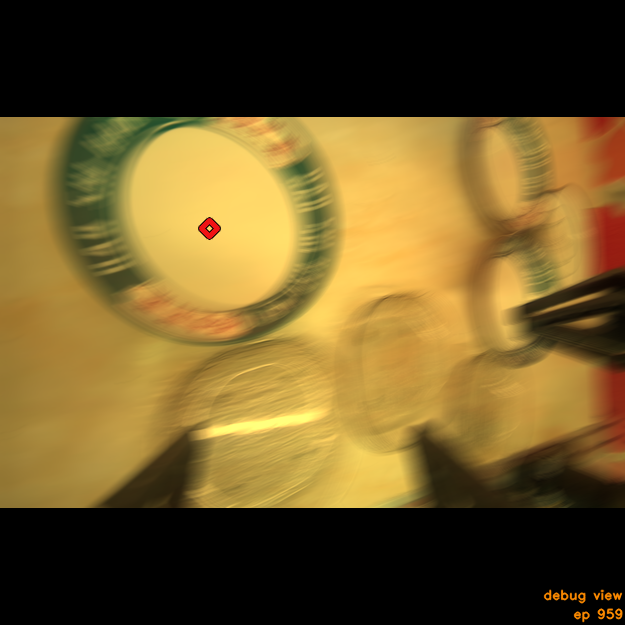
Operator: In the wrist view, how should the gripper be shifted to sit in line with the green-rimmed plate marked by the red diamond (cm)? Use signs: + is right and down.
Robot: [-7.3, -6.4]
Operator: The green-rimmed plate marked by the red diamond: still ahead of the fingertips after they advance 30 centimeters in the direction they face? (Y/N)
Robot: N
